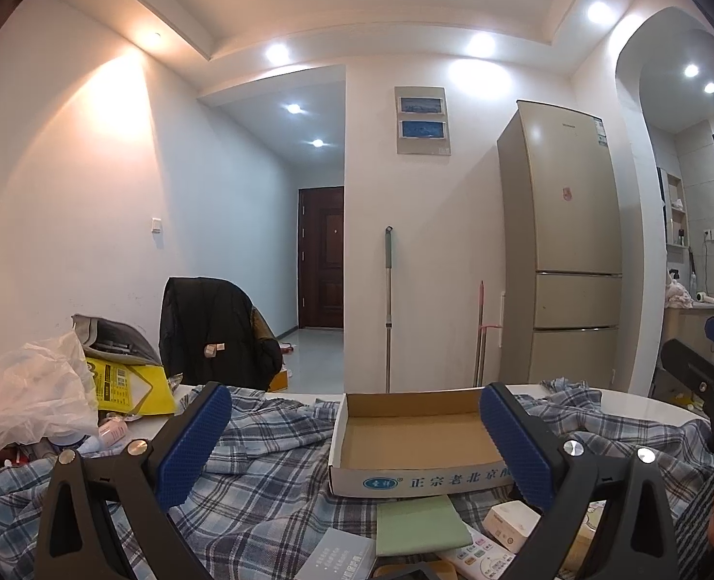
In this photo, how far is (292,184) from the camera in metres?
4.247

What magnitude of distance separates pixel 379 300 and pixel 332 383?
1086 millimetres

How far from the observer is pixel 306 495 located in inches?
9.43

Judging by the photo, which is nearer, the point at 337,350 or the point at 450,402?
the point at 450,402

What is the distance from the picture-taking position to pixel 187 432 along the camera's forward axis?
0.242 feet

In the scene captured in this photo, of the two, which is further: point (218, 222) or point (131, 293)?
point (218, 222)

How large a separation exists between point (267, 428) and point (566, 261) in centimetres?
130.8

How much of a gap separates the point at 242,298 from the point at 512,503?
144.9cm

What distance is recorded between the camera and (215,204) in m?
2.392

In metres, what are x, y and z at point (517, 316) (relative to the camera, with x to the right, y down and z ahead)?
(0.817, 0.133, 1.356)

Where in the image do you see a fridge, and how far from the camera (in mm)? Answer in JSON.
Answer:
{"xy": [565, 246], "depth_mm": 1074}

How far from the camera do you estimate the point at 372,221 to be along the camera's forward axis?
1.708 metres

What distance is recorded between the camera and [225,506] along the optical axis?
215mm

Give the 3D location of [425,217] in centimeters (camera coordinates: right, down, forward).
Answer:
(39.5, -42.2, 165.4)

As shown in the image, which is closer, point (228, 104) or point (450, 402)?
point (450, 402)

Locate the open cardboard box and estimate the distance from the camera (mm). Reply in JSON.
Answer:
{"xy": [415, 435], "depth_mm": 363}

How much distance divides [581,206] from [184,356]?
6.664 feet

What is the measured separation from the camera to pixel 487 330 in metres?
1.631

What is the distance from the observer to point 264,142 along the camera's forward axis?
124.57 inches
